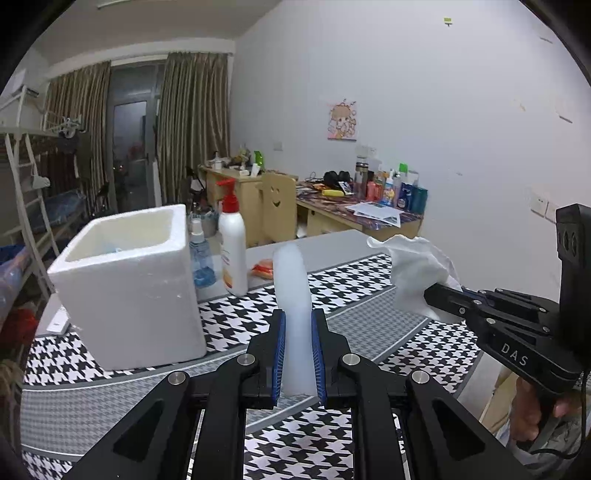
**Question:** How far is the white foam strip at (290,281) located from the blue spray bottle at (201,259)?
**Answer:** Around 11.7 in

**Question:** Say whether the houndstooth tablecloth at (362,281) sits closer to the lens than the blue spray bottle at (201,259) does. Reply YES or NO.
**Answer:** NO

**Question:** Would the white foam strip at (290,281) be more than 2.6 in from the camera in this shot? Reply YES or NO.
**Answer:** YES

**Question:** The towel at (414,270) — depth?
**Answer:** Around 6.0 in

